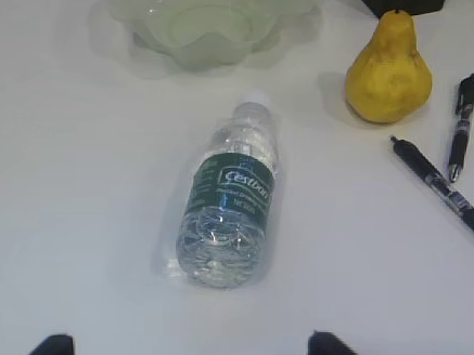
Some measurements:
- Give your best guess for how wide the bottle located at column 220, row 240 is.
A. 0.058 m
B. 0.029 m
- A. 0.058 m
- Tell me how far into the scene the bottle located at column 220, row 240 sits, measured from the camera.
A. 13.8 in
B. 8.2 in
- A. 13.8 in
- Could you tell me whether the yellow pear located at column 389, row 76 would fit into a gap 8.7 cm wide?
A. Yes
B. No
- A. Yes
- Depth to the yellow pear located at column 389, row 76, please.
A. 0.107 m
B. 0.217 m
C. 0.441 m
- C. 0.441 m
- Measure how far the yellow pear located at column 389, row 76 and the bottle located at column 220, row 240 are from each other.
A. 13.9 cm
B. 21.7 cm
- B. 21.7 cm
